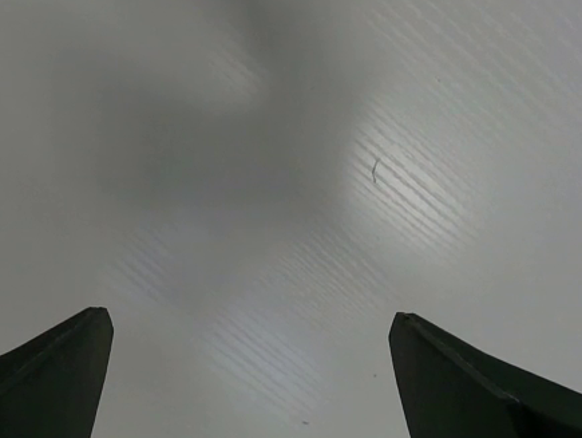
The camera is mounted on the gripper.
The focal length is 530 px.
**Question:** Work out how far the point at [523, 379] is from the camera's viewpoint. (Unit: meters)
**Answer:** About 0.095 meters

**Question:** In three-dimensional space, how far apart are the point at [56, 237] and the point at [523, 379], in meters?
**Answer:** About 0.227 meters

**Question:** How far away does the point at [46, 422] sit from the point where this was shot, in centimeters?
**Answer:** About 10.0 centimeters

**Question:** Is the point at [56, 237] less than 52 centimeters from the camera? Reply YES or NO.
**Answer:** YES

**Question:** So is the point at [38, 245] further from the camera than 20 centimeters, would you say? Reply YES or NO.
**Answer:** YES

